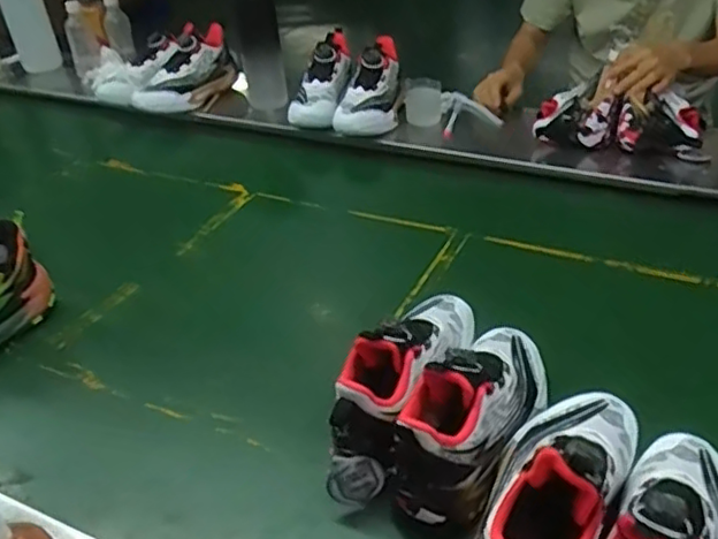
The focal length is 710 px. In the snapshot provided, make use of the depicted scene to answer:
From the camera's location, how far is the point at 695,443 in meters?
0.592

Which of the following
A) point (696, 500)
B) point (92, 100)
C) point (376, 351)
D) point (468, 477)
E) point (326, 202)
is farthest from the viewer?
point (92, 100)

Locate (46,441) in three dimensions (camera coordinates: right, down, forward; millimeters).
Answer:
(-328, 181, 763)

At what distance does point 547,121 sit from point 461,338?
0.548m

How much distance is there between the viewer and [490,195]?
1.177 metres

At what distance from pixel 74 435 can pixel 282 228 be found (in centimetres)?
42.7

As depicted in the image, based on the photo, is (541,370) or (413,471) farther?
(541,370)

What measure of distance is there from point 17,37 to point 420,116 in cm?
98.5

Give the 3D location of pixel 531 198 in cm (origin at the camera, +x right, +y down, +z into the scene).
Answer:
(28.5, -11.7, 115.7)

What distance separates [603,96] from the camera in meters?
1.117

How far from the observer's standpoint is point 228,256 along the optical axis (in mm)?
1053

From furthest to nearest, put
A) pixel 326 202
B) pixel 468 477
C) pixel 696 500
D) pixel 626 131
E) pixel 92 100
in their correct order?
pixel 92 100, pixel 326 202, pixel 626 131, pixel 468 477, pixel 696 500

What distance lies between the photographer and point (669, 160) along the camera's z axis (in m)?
1.089

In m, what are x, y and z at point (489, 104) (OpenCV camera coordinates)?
(0.239, -0.303, 1.285)

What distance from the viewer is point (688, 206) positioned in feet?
3.411

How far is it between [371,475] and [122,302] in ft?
1.604

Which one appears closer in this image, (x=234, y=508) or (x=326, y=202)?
(x=234, y=508)

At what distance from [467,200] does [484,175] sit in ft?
0.168

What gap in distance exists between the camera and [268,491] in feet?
2.204

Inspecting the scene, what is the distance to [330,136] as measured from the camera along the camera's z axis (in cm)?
124.8

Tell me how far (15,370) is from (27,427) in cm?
11.2

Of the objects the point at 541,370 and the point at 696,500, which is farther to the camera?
the point at 541,370

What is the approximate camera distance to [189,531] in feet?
2.122
